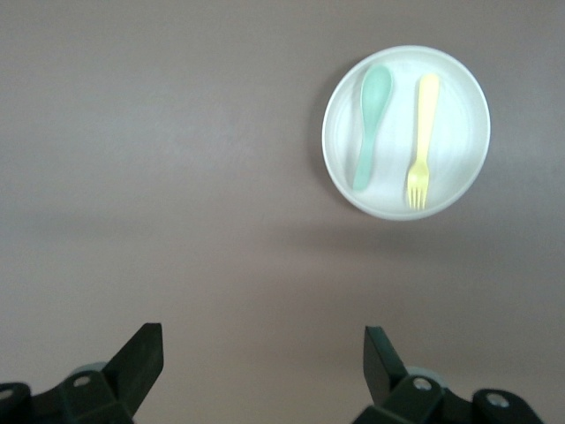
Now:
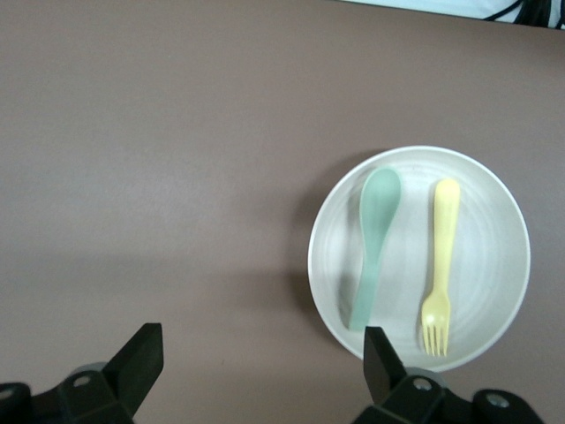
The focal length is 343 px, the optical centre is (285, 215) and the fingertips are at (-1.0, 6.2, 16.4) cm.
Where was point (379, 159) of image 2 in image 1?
[375, 59]
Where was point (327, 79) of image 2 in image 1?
out of view
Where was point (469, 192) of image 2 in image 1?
[446, 83]
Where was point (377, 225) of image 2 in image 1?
[373, 112]
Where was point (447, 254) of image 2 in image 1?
[427, 132]
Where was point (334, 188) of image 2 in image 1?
[340, 83]
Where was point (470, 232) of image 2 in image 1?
[447, 115]
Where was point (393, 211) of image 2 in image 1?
[385, 100]
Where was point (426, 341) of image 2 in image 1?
[410, 199]
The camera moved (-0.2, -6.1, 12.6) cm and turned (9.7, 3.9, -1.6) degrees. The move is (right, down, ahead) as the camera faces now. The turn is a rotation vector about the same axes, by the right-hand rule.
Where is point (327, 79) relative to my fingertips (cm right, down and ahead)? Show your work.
Same point in image 1: out of view, so can't triangulate
Depth ≈ 31.7 cm
Right of the camera ≈ 4.0 cm
Down from the camera ≈ -12.7 cm
Offset = (right, down, depth) − fingertips = (4.0, -12.7, 31.7) − (-1.0, 6.2, 16.4) = (5.0, -18.9, 15.3) cm
Between the fingers? no
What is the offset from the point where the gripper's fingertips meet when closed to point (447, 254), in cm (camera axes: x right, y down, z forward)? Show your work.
Same point in image 1: (427, 132)
Lens distortion: small
Without the rotation = (427, 132) rotated by (-9.7, -3.9, 1.6) degrees = (399, 196)
Disparity in y = 196 − 254 = -58 px
Pixels from centre = 196 − 215 = -19 px
Depth = (focal length × move down − pixels from centre × move ahead) ÷ disparity = (343 × (-6.1) − (-19) × 12.6) ÷ (-58) = (-2092.3 − (-239.4)) ÷ (-58) = -1852.9 ÷ (-58) = 31.9 cm
Right of the camera ≈ 15.2 cm
Down from the camera ≈ 3.7 cm
Offset = (right, down, depth) − fingertips = (15.2, 3.7, 31.9) − (-1.0, 6.2, 16.4) = (16.2, -2.5, 15.5) cm
Between the fingers? no
